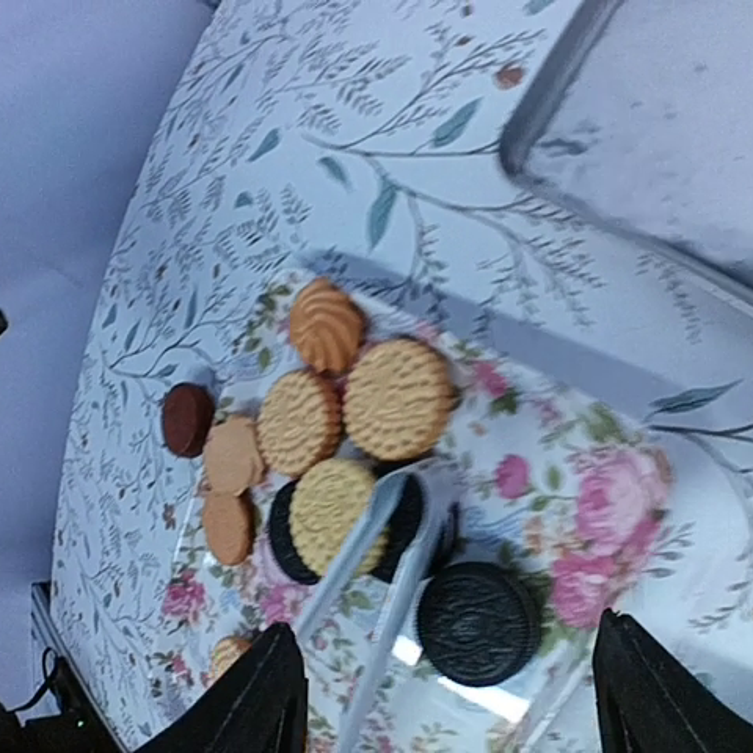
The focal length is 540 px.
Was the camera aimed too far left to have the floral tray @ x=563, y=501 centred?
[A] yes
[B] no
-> [A] yes
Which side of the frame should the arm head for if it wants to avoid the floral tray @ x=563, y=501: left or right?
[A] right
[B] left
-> [B] left
